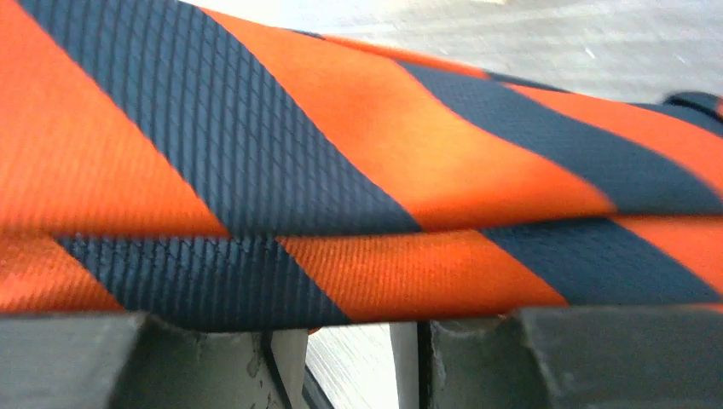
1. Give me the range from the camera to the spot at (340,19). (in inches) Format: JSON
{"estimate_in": 14}
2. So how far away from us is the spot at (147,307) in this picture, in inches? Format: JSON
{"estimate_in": 2}
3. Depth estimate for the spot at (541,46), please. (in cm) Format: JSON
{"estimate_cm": 18}
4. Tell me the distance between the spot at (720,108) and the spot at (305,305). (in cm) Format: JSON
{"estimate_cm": 16}
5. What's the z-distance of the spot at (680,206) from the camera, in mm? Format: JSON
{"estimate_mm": 69}
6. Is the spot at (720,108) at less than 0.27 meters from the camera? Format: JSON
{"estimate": true}
